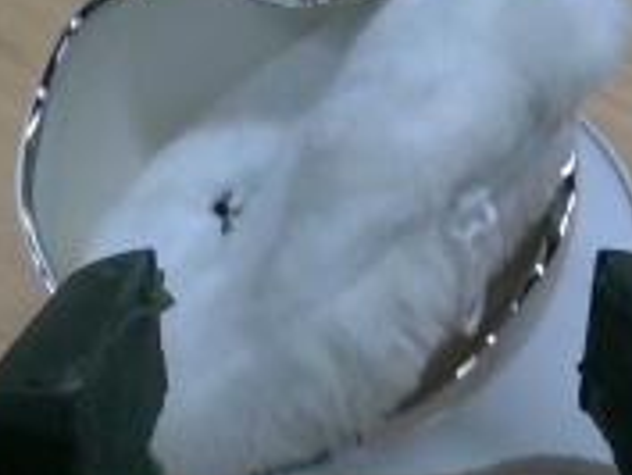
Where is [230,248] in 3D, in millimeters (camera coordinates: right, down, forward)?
(-16, 2, 149)

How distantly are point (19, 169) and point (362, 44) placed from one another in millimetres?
88

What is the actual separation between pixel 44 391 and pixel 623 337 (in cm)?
6.3

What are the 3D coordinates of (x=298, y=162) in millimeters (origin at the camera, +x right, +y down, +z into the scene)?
(-3, -13, 134)

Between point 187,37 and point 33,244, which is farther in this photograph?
point 187,37

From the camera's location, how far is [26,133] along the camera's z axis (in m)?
0.188

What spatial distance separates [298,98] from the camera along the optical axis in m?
0.190

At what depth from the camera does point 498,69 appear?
0.129m

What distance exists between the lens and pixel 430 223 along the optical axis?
122 millimetres

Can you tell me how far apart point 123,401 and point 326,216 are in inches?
1.99

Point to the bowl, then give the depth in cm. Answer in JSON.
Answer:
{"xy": [98, 69], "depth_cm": 20.1}

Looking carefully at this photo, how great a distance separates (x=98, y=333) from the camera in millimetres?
77

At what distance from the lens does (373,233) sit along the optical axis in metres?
0.120

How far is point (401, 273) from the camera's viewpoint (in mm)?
121

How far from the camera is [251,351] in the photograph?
4.74 inches

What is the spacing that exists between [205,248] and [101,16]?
0.069 m

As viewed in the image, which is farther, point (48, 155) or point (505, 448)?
point (505, 448)

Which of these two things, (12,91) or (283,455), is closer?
(283,455)
